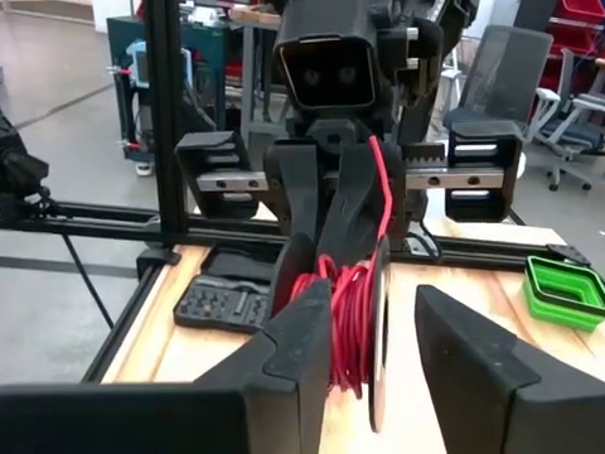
Which one is farther, camera-wise: the spot at x=451, y=192 or the spot at x=514, y=134? The spot at x=451, y=192.
Would you say the spot at x=451, y=302 or the spot at x=514, y=107 is farther from the camera? The farther one is the spot at x=514, y=107.
How far is the spot at x=4, y=238 from where the picture was taken? Depth: 76.3 in.
what depth is the spot at x=494, y=211 at That's 8.6 in.
